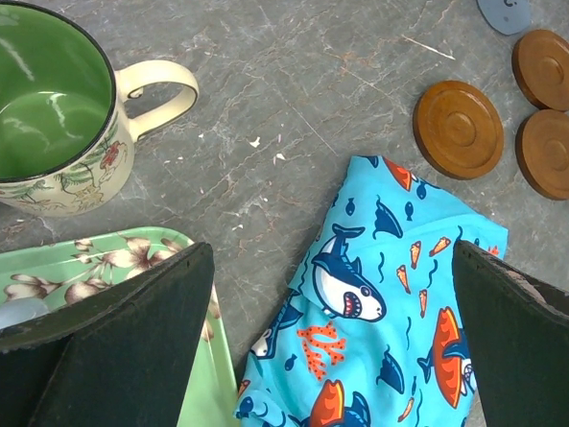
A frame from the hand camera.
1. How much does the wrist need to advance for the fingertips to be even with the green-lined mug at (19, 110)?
153 mm
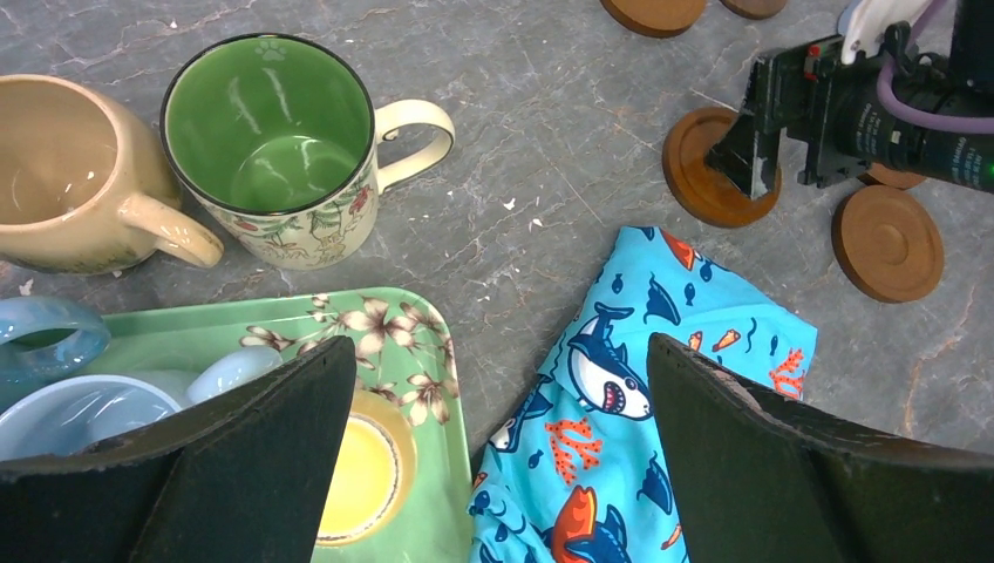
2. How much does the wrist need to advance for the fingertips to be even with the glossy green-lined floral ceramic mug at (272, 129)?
201 mm
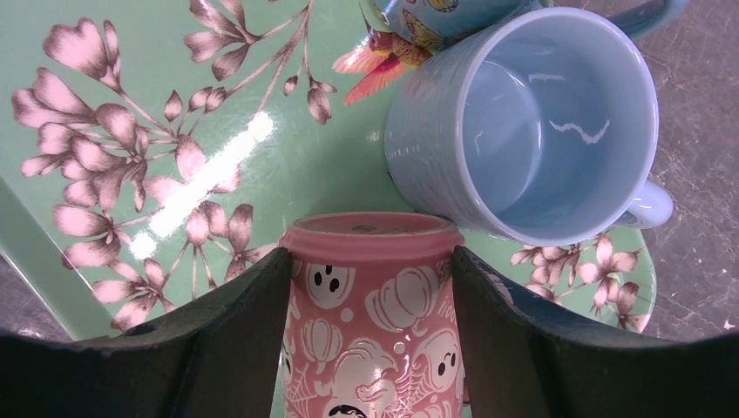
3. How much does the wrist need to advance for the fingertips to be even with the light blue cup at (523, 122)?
93 mm
